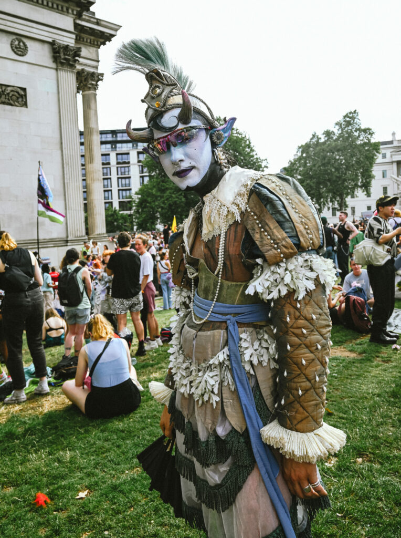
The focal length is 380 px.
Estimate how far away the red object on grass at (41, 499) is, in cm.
333.2
